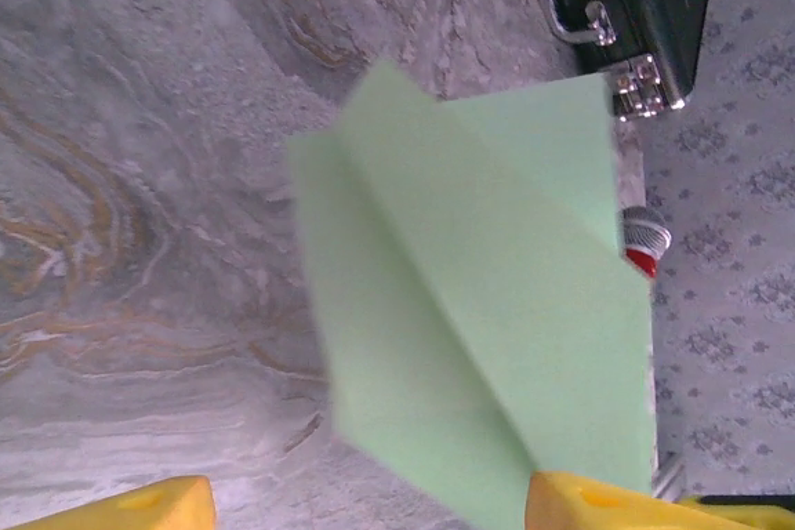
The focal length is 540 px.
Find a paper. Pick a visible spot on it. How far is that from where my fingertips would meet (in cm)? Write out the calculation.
Where the fingertips would meet: pixel (367, 504), depth ≈ 9.3 cm
Paper: pixel (481, 305), depth ≈ 15.7 cm
Forward = object depth − fingertip depth = 15.7 − 9.3 = 6.4 cm
Right of the fingertips ≈ 3.4 cm
Down from the fingertips ≈ -3.3 cm
Total distance = √(forward² + right² + down²) = √(6.4² + 3.4² + (-3.3)²) = 8.0 cm
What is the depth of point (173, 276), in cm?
19.8
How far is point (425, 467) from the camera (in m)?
0.179
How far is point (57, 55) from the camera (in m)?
0.170
